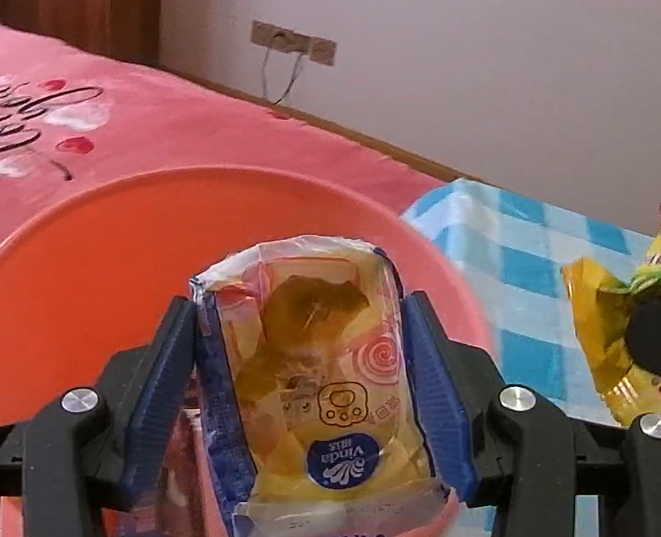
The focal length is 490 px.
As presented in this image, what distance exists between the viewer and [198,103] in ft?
2.509

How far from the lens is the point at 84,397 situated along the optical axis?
7.7 centimetres

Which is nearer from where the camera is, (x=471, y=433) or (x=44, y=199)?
(x=471, y=433)

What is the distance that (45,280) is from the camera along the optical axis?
0.200 meters

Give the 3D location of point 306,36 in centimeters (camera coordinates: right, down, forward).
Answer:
(-7.9, -80.6, 157.0)

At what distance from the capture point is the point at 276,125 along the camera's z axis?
29.67 inches

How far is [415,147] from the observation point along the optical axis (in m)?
1.650

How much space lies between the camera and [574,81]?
4.213ft

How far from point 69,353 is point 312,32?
158.5 centimetres

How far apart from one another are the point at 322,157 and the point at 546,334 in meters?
0.449

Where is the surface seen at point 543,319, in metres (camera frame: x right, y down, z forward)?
(0.176, 0.048, 0.378)

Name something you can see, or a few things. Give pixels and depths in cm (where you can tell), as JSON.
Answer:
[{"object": "pink carton", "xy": [210, 522]}, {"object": "yellow tissue pack", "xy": [322, 403], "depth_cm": 11.0}, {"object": "orange plastic basin", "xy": [84, 268], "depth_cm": 22.2}]

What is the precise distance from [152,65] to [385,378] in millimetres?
2126

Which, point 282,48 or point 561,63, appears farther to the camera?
point 282,48

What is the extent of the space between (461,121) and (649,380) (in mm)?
1550

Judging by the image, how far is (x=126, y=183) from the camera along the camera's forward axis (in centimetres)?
22.8

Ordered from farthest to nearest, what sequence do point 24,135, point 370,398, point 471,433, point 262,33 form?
point 262,33 → point 24,135 → point 370,398 → point 471,433

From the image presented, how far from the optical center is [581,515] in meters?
0.252
